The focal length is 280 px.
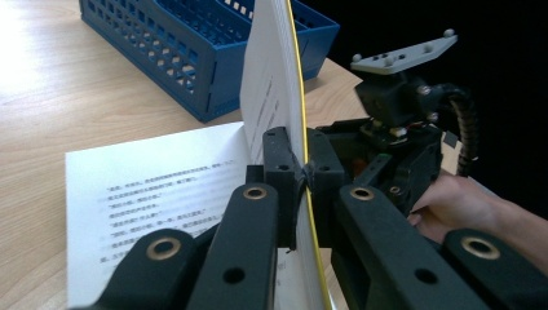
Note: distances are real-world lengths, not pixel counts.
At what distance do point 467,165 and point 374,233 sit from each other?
223 millimetres

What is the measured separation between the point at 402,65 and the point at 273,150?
13.0cm

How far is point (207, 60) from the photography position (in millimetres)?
263

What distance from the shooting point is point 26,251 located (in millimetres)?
178

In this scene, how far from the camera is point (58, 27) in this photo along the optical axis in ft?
1.151

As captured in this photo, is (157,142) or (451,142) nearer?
(157,142)

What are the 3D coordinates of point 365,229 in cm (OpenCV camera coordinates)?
(2.0, 1.6, 6.2)

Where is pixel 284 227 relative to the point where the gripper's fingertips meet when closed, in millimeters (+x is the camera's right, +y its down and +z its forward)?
(-1, 27, -21)

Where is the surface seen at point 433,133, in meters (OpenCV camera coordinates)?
(0.110, -0.015, 0.192)

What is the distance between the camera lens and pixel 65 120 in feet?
0.841

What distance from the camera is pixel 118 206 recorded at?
20.0cm

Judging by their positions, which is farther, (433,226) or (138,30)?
(138,30)

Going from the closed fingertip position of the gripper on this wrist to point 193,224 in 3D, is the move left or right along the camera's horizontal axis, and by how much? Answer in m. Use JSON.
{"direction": "left", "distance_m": 0.064}

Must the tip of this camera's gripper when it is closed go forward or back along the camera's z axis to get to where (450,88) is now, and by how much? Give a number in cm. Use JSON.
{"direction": "forward", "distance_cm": 6.9}

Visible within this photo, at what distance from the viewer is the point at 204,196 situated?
0.214 m

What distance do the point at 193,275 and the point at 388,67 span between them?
0.177 m

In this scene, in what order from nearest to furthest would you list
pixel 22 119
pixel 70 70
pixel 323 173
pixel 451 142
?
pixel 323 173
pixel 22 119
pixel 70 70
pixel 451 142

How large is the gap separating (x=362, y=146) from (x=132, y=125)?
0.218m

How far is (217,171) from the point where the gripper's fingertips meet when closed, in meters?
0.125

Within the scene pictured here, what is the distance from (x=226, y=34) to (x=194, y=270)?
41.3 cm

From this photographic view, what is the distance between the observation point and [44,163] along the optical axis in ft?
0.728

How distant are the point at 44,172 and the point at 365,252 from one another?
9.97 inches

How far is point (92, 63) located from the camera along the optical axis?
0.322m

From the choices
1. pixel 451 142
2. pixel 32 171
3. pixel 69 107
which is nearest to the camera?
pixel 32 171

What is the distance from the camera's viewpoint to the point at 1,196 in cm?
19.6

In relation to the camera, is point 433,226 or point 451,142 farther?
point 451,142

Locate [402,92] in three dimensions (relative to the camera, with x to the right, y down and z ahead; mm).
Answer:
(84, -41, 182)
